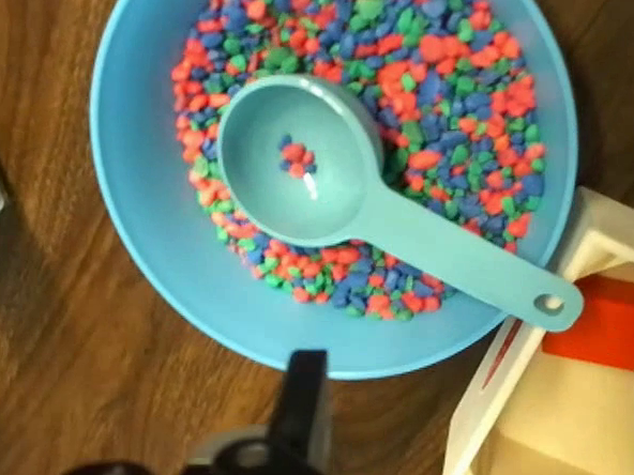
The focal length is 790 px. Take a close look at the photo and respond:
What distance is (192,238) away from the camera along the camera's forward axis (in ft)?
1.078

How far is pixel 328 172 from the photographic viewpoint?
0.308 meters

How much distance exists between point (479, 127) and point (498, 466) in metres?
0.162

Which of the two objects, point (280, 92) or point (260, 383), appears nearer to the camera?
point (280, 92)

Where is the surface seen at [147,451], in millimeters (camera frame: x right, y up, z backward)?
(-92, -117, -430)

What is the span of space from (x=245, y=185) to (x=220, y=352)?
0.126 metres

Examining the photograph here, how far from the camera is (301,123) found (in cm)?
30.2

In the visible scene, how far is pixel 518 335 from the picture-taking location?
11.99 inches

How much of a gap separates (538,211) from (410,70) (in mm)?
69

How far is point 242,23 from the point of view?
0.302 m

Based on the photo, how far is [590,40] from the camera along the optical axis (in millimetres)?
310

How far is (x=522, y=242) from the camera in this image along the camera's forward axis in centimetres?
29.0

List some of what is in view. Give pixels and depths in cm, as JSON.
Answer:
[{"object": "measuring scoop", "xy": [385, 215], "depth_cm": 27.6}]

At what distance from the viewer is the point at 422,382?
378 millimetres

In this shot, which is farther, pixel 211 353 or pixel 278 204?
pixel 211 353

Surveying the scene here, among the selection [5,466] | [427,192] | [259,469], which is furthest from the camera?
[5,466]

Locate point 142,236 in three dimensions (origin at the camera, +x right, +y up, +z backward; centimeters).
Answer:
(-6.7, 0.0, -31.4)

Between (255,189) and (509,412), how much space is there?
0.168 metres
